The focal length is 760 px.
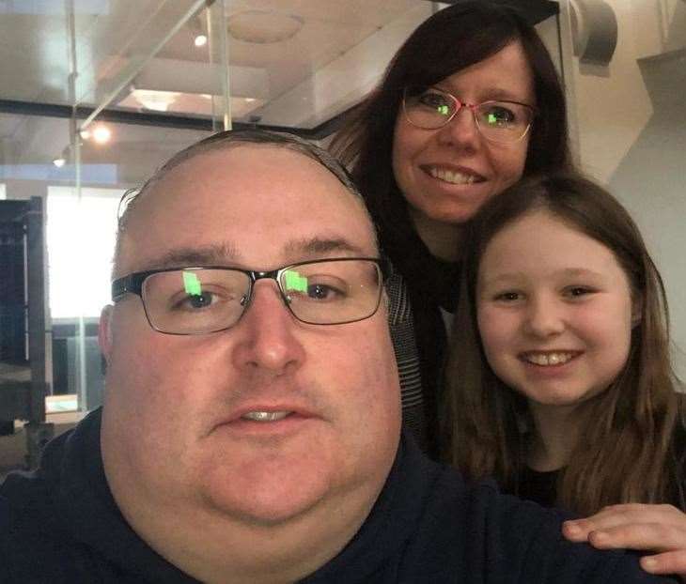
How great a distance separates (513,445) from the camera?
1282 millimetres

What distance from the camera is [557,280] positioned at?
45.4 inches

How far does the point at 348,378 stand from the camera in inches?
30.5

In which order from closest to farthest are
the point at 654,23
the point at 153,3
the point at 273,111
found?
the point at 654,23
the point at 153,3
the point at 273,111

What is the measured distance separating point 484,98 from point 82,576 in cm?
97

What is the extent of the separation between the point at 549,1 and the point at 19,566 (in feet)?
7.48

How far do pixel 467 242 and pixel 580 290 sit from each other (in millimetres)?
226

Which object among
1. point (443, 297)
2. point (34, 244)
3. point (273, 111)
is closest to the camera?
point (443, 297)

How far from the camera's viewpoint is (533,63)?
53.5 inches

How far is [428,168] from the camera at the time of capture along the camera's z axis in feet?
4.47

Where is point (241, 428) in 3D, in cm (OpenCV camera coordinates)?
(-10, 13, 73)

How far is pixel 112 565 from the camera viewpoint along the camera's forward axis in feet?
2.67

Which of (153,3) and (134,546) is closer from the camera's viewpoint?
(134,546)

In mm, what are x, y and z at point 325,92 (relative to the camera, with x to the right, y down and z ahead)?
(-90, -1039, 3973)

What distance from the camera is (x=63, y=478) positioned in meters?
0.87

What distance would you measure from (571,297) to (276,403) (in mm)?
607

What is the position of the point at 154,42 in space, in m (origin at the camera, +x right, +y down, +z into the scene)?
(-0.90, -1.19, 3.64)

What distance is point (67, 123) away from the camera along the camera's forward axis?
4.34 m

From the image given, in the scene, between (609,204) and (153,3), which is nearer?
(609,204)

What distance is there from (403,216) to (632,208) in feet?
4.93

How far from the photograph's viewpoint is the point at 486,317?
3.96 feet

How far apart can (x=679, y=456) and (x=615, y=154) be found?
1638 mm
